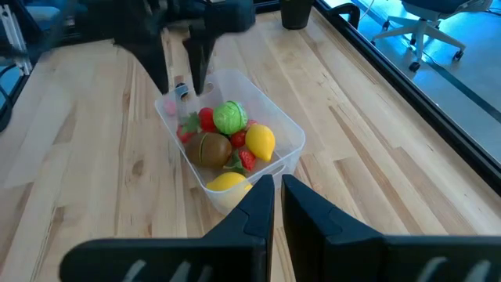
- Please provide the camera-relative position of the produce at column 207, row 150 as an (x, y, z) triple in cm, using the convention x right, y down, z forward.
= -6.6, 1.3, 35.2
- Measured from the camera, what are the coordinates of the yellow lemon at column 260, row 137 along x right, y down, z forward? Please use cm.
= 0.6, -0.4, 32.9
